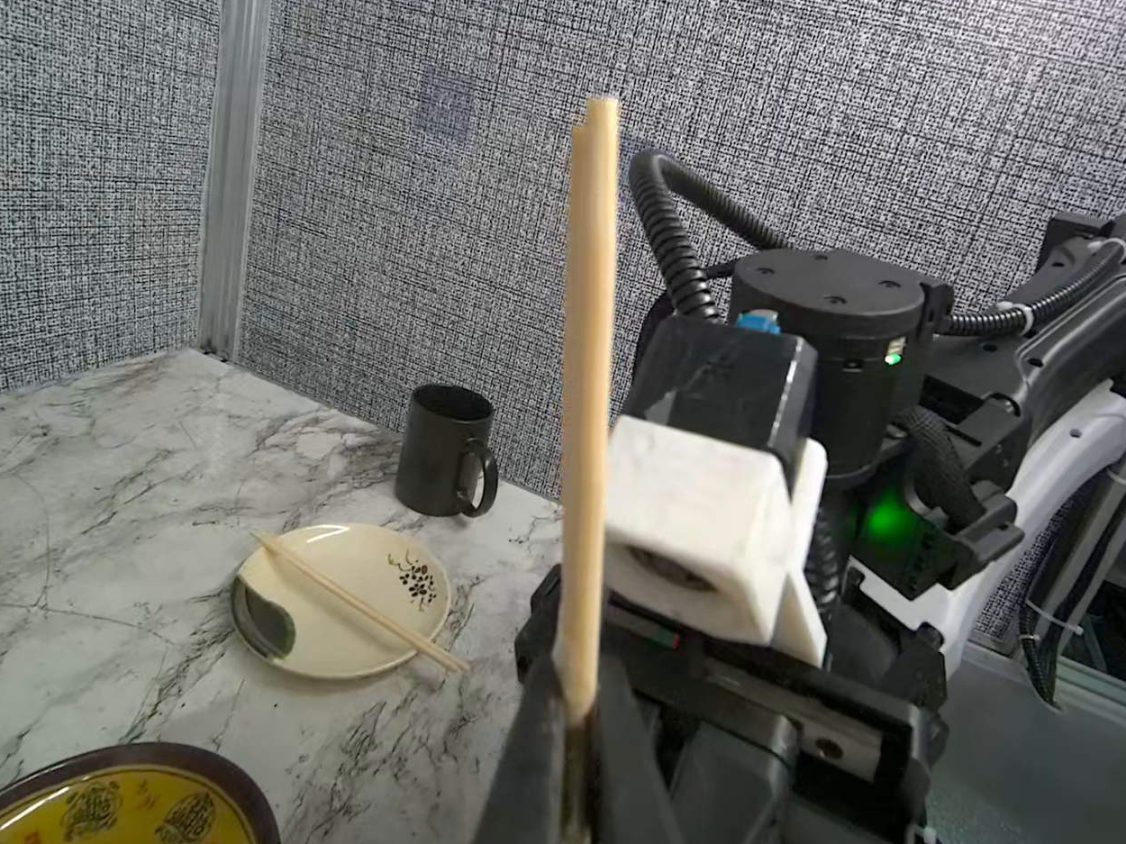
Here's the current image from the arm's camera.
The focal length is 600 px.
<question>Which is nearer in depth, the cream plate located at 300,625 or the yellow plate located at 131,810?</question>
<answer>the yellow plate</answer>
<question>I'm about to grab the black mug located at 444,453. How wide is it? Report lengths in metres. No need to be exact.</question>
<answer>0.09 m</answer>
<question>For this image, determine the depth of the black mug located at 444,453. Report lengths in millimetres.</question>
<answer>549 mm</answer>
